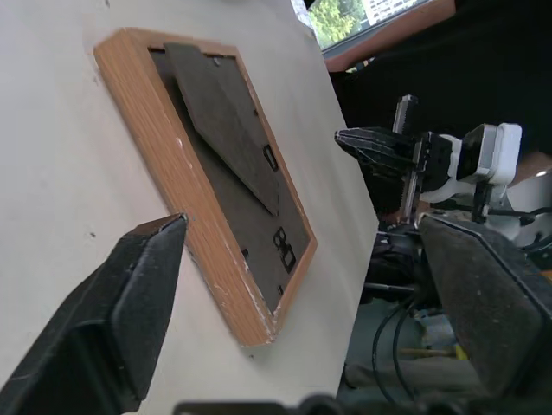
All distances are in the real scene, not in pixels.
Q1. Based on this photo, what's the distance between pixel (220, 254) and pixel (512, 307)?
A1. 14.3 centimeters or so.

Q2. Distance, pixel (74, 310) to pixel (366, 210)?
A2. Roughly 73.1 centimeters.

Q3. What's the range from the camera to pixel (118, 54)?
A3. Depth: 17.2 centimeters.

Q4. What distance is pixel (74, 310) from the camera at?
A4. About 6.1 centimeters from the camera.

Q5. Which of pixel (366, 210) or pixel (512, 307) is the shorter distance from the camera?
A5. Pixel (512, 307).

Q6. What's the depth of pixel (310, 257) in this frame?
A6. Approximately 29.4 centimeters.

